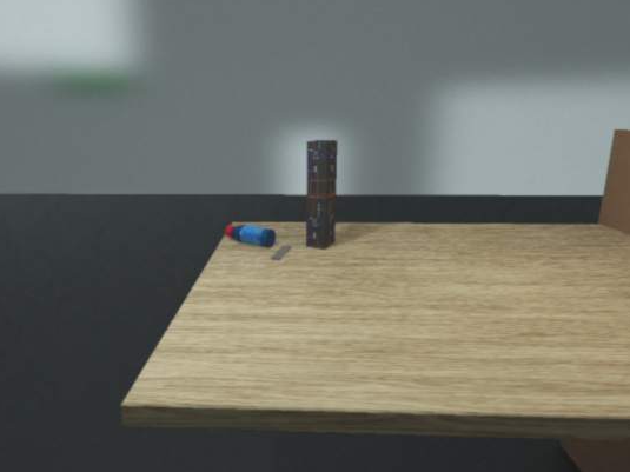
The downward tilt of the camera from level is 16 degrees.
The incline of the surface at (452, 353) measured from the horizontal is 0 degrees.
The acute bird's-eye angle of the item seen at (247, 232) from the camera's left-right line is 27 degrees.
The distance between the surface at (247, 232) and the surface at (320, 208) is 18.1 cm.
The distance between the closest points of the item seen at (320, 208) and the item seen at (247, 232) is 7.3 cm.
